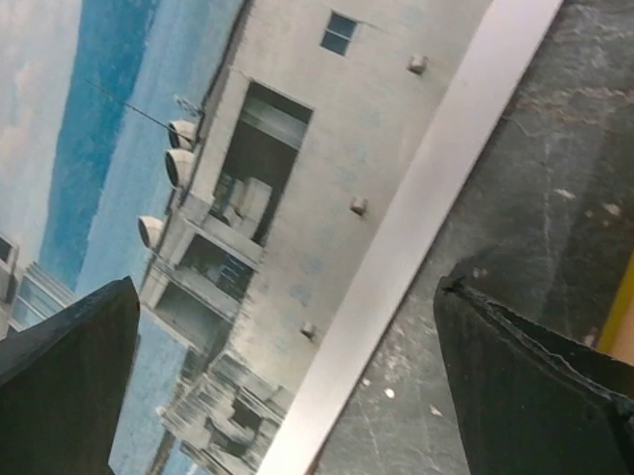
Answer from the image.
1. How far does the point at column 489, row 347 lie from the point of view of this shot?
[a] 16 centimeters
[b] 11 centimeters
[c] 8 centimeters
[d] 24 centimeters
b
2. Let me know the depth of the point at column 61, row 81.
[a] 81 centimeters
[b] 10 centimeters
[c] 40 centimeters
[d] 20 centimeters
d
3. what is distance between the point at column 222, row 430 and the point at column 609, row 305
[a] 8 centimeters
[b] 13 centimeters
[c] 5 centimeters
b
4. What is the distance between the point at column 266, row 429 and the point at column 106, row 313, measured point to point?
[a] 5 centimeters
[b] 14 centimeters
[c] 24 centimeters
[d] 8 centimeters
d
